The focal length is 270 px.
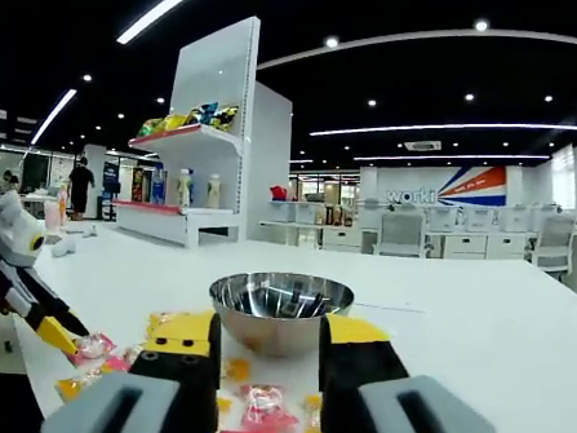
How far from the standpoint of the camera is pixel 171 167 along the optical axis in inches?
60.42

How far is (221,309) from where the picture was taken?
305 millimetres

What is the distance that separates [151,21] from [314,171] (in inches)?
178.82

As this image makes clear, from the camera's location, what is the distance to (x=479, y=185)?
5.412 m

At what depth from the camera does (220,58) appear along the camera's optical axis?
4.728ft

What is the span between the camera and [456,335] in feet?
1.198

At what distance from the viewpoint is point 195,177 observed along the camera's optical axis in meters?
1.446

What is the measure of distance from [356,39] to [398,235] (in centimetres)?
212.9

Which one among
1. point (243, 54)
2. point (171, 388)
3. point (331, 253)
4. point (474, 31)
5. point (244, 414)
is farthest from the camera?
point (474, 31)

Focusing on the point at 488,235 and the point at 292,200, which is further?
the point at 292,200

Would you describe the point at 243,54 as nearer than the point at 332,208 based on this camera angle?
Yes

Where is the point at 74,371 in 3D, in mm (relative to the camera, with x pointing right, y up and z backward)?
(-239, -192, -203)

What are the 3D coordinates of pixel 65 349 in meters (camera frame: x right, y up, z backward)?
(-0.229, -0.152, -0.190)

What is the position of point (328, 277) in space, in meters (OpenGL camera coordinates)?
(0.118, -0.179, -0.782)

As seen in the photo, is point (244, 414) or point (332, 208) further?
point (332, 208)

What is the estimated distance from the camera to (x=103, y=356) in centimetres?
25.8

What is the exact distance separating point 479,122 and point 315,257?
482.9 cm

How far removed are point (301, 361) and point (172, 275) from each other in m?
0.473

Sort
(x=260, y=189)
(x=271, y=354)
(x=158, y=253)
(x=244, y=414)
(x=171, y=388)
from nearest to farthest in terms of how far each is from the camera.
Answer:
(x=171, y=388) → (x=244, y=414) → (x=271, y=354) → (x=158, y=253) → (x=260, y=189)

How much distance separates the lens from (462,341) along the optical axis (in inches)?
13.32

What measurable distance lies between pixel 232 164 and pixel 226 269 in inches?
27.72

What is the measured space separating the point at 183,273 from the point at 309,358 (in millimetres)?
497

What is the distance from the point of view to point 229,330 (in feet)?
1.036
